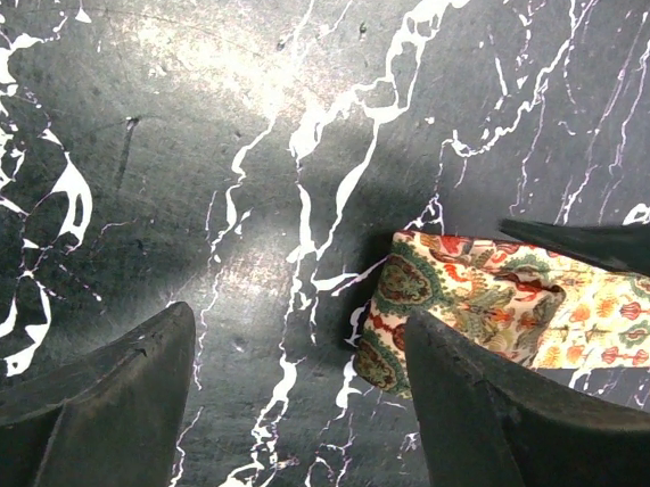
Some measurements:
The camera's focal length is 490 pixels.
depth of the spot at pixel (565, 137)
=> The depth is 25.3 centimetres.
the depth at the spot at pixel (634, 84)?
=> Looks like 26.4 centimetres.
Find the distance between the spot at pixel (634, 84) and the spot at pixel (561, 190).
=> Straight line: 6.7 centimetres.
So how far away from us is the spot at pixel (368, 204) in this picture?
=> Close to 21.3 centimetres.
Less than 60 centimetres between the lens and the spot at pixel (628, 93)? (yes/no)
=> yes
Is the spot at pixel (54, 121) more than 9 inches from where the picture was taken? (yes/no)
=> no
